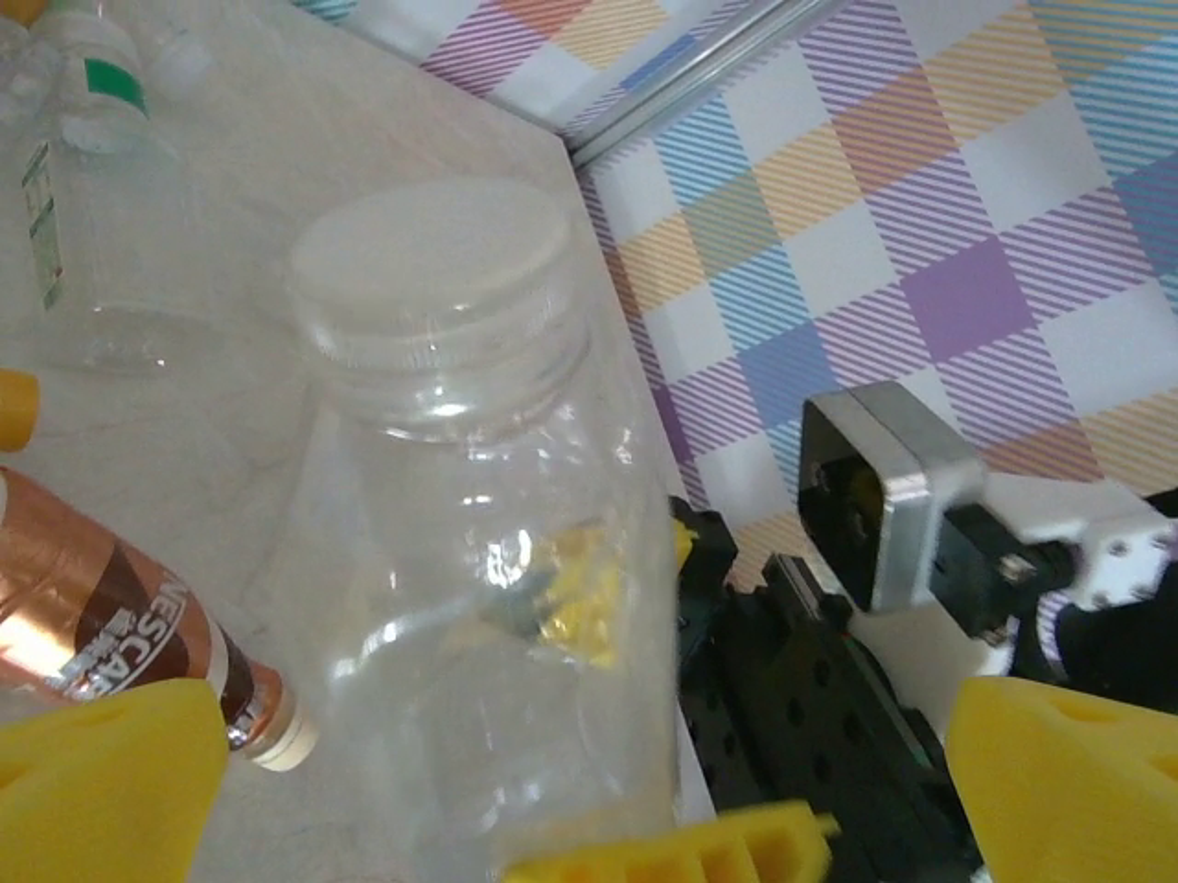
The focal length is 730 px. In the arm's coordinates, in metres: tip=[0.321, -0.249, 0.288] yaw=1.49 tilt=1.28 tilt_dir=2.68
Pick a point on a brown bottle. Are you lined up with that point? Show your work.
Brown bottle: pixel (111, 617)
Spot straight below the gripper: left of the image
Offset right in the image ≈ 0.004 m
Offset up in the image ≈ 0.070 m
Image right, in the arm's axes = (cos(yaw), sin(yaw)) = (cos(1.49), sin(1.49)) = (0.081, 0.997)
Image up, in the arm's axes = (-sin(yaw), cos(yaw)) = (-0.997, 0.081)
Move = offset right × image right + offset up × image up = 0.004 × (0.081, 0.997) + 0.070 × (-0.997, 0.081) = (-0.069, 0.010) m
Goal = tip + move = (0.321, -0.249) + (-0.069, 0.010) = (0.252, -0.239) m
Distance to move = √((-0.069)² + 0.010²) = 0.070 m
Lined up (within 0.02 m)? 0.070 ≥ 0.02, so no
